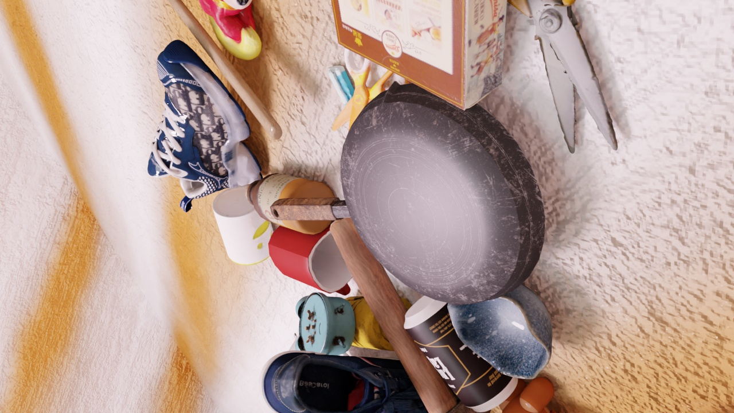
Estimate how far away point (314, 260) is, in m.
0.688
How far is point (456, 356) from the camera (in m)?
0.550
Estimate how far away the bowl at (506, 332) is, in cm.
50.7
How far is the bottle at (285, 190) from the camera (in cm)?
70.9
